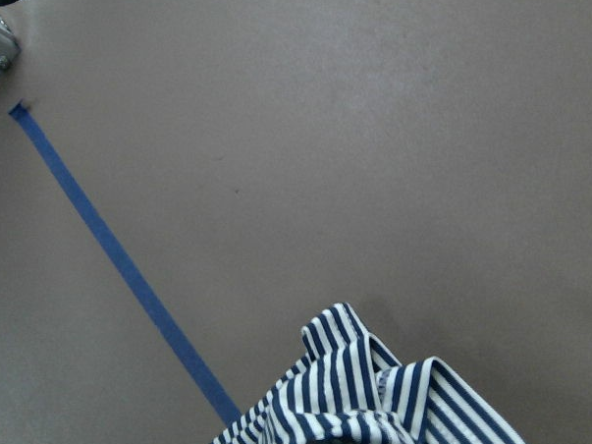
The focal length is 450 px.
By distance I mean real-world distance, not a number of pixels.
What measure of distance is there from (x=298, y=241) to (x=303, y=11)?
0.124 metres

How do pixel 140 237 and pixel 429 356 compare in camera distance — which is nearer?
pixel 429 356

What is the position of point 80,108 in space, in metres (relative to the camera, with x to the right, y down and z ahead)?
(-0.134, -0.071, 0.281)

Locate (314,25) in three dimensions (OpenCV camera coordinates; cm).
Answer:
(1.0, -10.4, 23.9)

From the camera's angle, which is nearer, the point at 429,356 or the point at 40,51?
the point at 429,356

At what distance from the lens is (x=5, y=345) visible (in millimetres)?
266

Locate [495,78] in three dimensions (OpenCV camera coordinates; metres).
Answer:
(0.089, -0.064, 0.203)

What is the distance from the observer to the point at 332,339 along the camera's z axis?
7.51 inches

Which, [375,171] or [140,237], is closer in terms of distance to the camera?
[375,171]

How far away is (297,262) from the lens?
21.8 cm

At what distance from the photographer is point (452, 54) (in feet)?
0.695

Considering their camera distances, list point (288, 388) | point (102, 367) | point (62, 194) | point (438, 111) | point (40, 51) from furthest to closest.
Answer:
1. point (40, 51)
2. point (62, 194)
3. point (102, 367)
4. point (438, 111)
5. point (288, 388)

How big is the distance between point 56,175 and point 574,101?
27.8 centimetres

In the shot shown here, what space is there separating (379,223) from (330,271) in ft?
0.104

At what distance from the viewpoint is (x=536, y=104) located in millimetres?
196

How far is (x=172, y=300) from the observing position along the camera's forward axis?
0.774 feet

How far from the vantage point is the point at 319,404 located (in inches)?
6.80

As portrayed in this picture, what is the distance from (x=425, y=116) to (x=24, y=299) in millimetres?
248

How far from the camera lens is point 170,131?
0.840ft

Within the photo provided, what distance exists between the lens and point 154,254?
244mm

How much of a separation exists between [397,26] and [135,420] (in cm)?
23.7

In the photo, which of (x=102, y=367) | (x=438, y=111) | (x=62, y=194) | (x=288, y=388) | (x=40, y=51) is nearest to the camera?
(x=288, y=388)

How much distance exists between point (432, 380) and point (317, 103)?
0.457 ft
